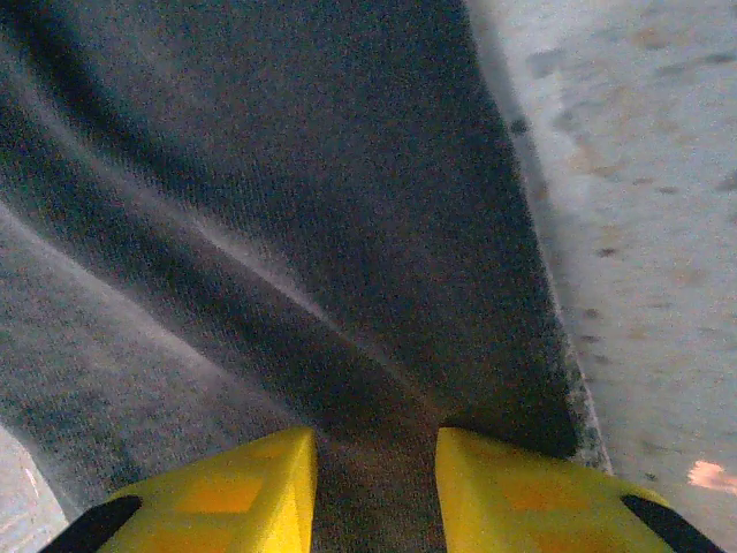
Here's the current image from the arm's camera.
(1) the depth at pixel 445,493? No need to be exact.
Solution: about 8 cm
(2) Which is at less depth: pixel 35,277 or pixel 419,309?
Solution: pixel 419,309
(3) Work out which of pixel 509,417 and pixel 167,376 is closer to the camera.
Solution: pixel 509,417
(4) Based on this photo, what's the distance between pixel 445,493 and pixel 509,417? No need to be exact.
Solution: about 2 cm
(5) How much distance separates the camera from pixel 267,275? No need to be exact.
Solution: about 9 cm
